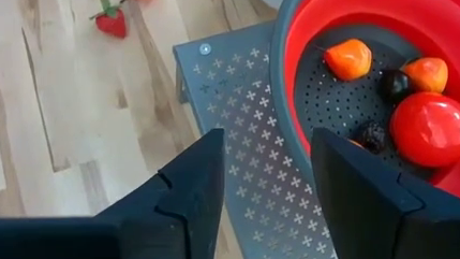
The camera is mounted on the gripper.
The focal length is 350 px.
Q1. From the camera's view, is the claim 'the red strawberry @ 109,19 is not right of the red round fruit @ 431,123' mistaken?
A1. no

Q2. In this frame rotated by 180 degrees, is the red strawberry @ 109,19 to the right or left of the red round fruit @ 431,123?
A2. right

